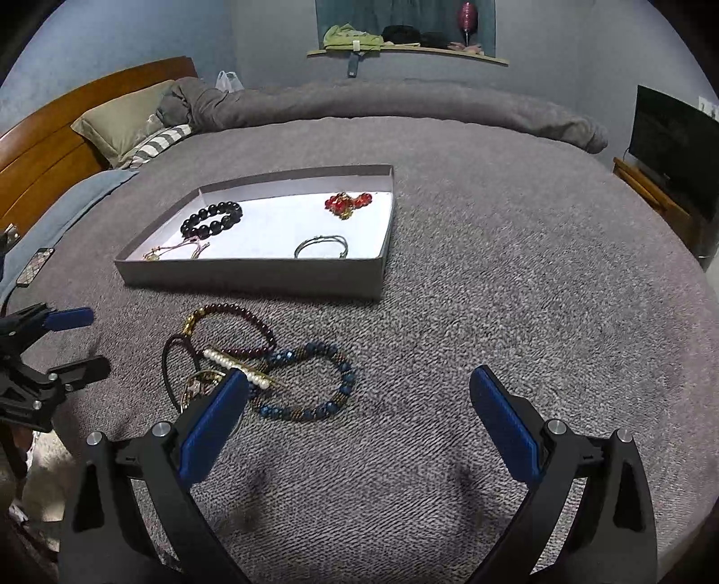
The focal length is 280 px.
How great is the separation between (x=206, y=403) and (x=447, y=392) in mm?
128

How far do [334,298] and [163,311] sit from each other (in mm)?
153

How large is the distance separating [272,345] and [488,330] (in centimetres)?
14.2

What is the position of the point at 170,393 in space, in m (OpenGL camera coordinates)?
(-0.135, -0.072, -0.159)

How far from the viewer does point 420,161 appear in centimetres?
40.6

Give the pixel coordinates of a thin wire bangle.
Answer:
(321, 246)

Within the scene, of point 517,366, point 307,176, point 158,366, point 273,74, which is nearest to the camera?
point 517,366

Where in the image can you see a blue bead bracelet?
(310, 382)

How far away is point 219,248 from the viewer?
10.39 inches

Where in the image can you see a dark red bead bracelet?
(238, 328)

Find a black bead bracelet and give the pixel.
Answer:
(211, 219)

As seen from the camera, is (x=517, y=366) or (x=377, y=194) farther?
(x=377, y=194)

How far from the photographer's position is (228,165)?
500mm

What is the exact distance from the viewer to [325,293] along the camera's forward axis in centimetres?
18.9

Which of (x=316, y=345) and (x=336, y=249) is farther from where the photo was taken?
(x=336, y=249)

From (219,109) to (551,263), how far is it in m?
1.183

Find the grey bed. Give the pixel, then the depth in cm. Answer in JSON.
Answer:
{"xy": [494, 270], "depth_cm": 20.0}

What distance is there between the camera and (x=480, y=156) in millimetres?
425

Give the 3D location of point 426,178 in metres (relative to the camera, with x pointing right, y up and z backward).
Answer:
(0.099, 0.163, -0.354)

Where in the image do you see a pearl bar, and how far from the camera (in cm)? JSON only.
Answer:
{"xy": [221, 359], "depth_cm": 16.5}

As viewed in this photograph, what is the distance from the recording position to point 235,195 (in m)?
0.347

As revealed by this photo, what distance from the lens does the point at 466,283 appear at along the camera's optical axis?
0.630ft

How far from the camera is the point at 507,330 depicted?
16.5 centimetres
